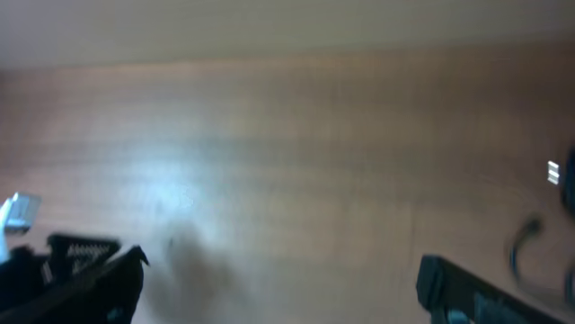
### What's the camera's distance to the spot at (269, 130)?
approximately 546 mm

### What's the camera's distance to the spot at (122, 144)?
approximately 608 mm

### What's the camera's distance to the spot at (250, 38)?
approximately 564 mm

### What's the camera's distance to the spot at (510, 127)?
approximately 458 mm

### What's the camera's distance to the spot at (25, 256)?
approximately 306 mm

